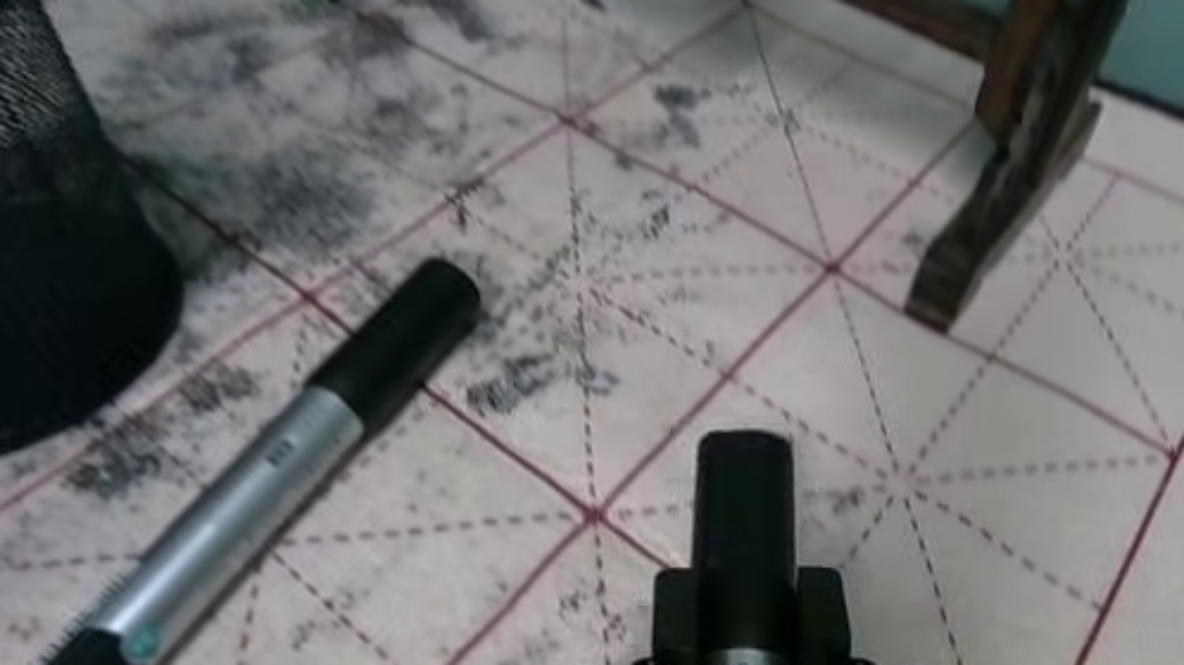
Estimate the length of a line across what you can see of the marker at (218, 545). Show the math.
True span: about 1.7 cm
Edge pixels: (181, 510), (244, 571)
Span in pixels = sqrt((244 - 181)^2 + (571 - 510)^2) = 88 px
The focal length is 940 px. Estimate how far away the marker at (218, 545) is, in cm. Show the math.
Distance = focal length * true span / span in pixels = 940 * 1.7 / 88 = 18.2 cm
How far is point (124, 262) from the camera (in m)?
0.212
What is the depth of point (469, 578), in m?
0.193
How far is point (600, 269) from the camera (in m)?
0.253
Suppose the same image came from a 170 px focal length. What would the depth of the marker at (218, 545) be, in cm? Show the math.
Distance = focal length * true span / span in pixels = 170 * 1.7 / 88 = 3.3 cm
